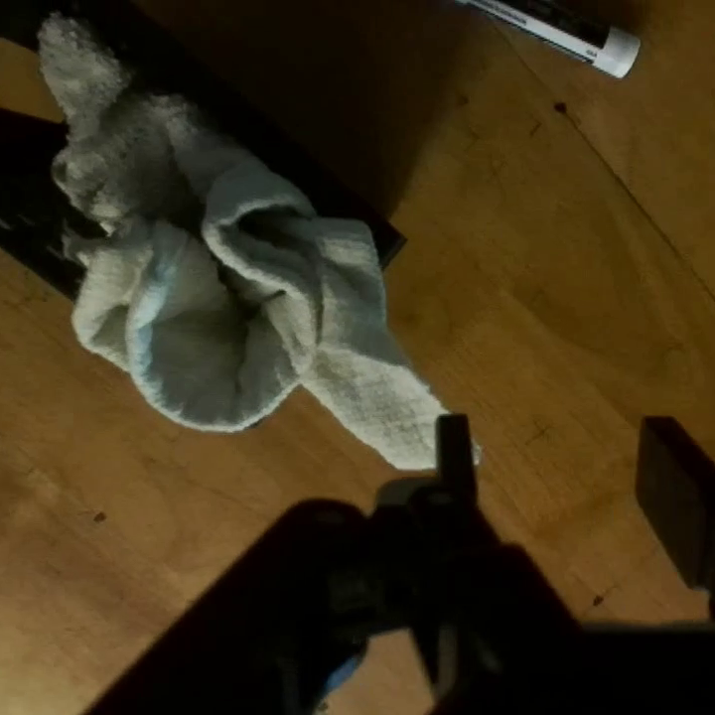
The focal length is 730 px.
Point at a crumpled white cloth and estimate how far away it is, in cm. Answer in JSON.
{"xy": [214, 328], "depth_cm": 23.0}
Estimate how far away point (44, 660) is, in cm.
38.3
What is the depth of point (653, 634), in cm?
9.6
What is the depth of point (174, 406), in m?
0.204
